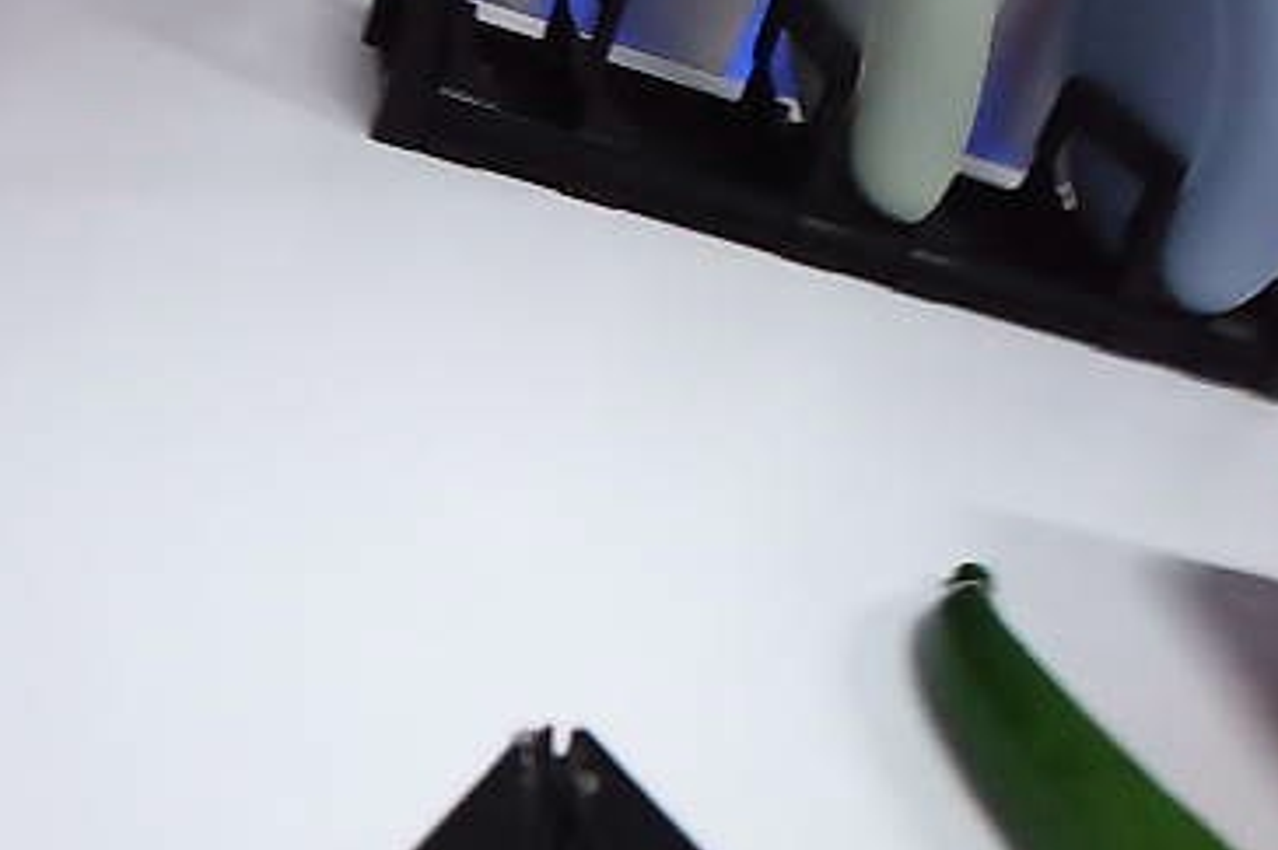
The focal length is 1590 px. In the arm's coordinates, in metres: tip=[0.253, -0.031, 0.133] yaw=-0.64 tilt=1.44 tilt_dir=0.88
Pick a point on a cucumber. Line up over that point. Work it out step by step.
Cucumber: pixel (1136, 841)
Where the gripper would land: below the picture
Offset right in the picture ~ 0.156 m
Offset up in the picture ~ 0.142 m
Picture right, in the arm's axes = (cos(yaw), sin(yaw)) = (cos(-0.64), sin(-0.64)) = (0.802, -0.597)
Picture up, in the arm's axes = (-sin(yaw), cos(yaw)) = (0.597, 0.802)
Move = offset right * picture right + offset up * picture up = 0.156 * (0.802, -0.597) + 0.142 * (0.597, 0.802) = (0.210, 0.021) m
Target = tip + move = (0.253, -0.031) + (0.210, 0.021) = (0.463, -0.010) m
Distance to move = sqrt(0.210**2 + 0.021**2) = 0.211 m
Lined up before moving (within 0.02 m)? 0.211 >= 0.02, so no
